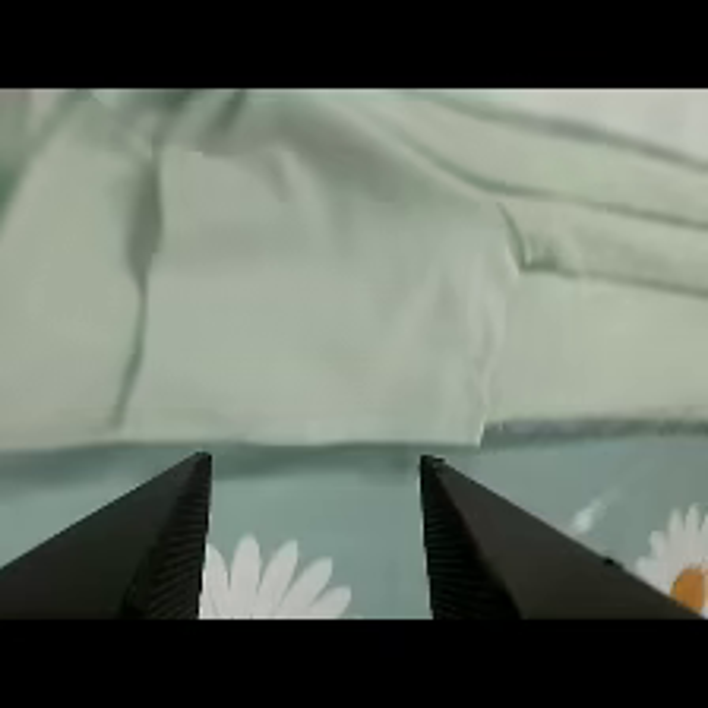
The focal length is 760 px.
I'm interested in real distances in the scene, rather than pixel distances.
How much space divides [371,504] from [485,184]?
0.17 meters

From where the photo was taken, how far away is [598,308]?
1.417ft

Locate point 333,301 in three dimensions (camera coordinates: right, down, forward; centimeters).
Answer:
(0.2, -2.9, 34.6)

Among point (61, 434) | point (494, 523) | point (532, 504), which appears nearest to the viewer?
point (494, 523)

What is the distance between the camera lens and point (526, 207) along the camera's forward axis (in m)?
0.40

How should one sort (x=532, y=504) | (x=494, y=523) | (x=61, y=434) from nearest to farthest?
1. (x=494, y=523)
2. (x=61, y=434)
3. (x=532, y=504)

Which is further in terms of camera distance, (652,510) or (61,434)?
(652,510)

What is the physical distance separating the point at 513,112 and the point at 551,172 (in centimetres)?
3.9

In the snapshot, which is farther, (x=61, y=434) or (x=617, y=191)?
(x=617, y=191)

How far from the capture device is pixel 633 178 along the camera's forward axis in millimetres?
443

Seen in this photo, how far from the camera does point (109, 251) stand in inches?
11.67

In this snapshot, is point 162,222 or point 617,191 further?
point 617,191

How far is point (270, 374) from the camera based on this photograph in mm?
332

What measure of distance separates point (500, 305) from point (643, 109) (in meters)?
0.16

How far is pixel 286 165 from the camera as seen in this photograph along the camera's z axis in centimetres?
33.4

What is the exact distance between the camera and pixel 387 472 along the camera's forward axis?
364 mm

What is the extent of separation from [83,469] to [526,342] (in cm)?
23.5

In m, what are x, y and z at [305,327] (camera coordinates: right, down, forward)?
(-0.011, -0.018, 0.340)

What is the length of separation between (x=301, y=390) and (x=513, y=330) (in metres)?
0.13

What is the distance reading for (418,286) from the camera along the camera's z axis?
370 millimetres

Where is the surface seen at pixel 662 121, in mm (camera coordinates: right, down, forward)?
(200, -147, 457)

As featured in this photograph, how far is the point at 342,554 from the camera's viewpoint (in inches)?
13.89

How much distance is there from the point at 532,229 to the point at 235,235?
17.1cm
